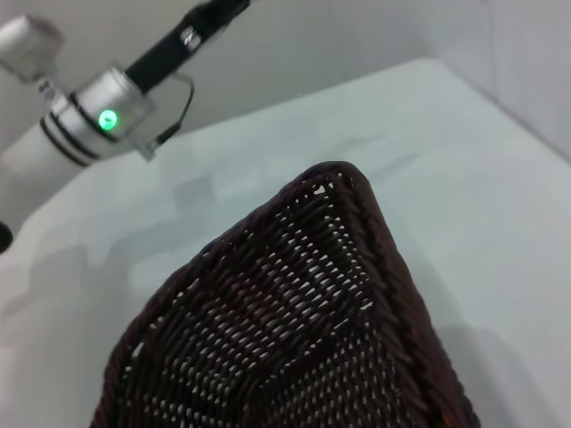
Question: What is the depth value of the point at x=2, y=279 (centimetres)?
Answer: Its depth is about 63 centimetres.

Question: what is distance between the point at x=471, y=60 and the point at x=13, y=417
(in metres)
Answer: About 0.56 metres apart.

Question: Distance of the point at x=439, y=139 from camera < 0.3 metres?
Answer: no

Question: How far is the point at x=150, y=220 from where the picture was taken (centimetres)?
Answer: Estimated at 65 centimetres.

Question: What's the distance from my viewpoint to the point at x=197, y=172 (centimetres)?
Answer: The depth is 70 centimetres.

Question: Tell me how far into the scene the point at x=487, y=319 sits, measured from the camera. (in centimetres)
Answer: Around 43 centimetres.

